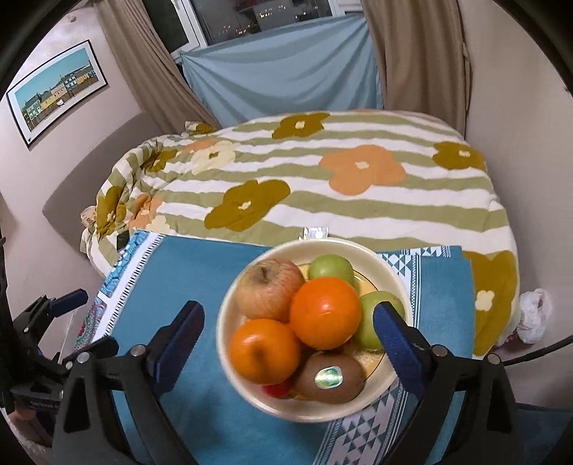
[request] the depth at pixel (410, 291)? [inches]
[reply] 8.7 inches
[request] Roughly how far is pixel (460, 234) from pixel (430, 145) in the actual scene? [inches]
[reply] 18.0 inches
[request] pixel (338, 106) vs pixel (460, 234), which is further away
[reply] pixel (338, 106)
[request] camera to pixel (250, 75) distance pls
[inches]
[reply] 44.5 inches
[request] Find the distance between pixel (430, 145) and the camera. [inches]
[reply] 26.0 inches
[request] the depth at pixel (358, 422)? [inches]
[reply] 6.0 inches
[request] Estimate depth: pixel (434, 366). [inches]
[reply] 2.3 inches
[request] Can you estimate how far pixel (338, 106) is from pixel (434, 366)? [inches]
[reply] 59.5 inches
